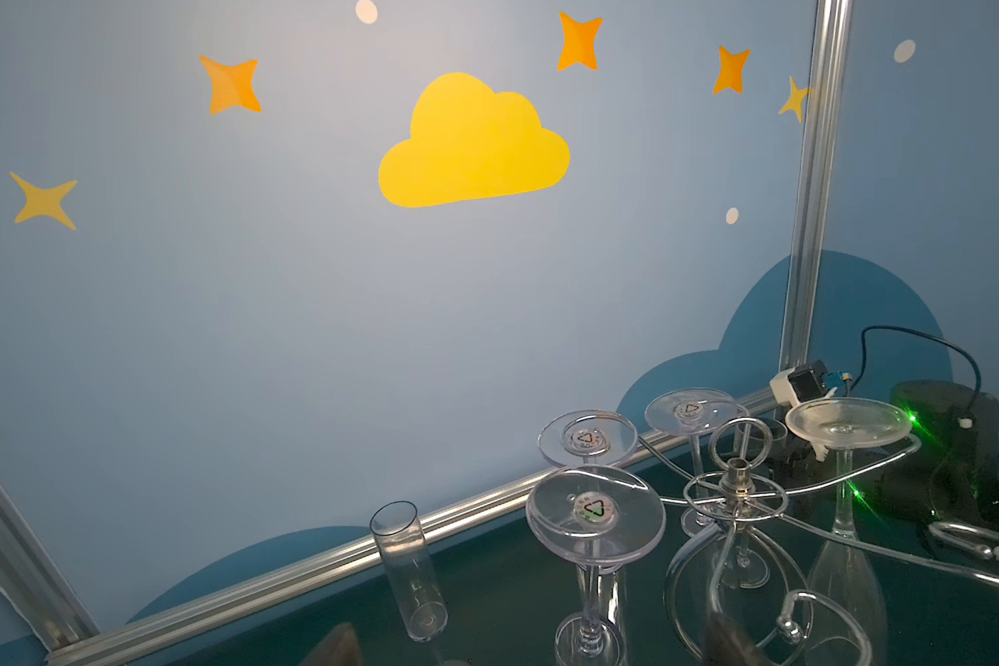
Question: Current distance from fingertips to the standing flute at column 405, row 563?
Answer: 35.8 cm.

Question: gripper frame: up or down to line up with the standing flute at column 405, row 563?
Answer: Down.

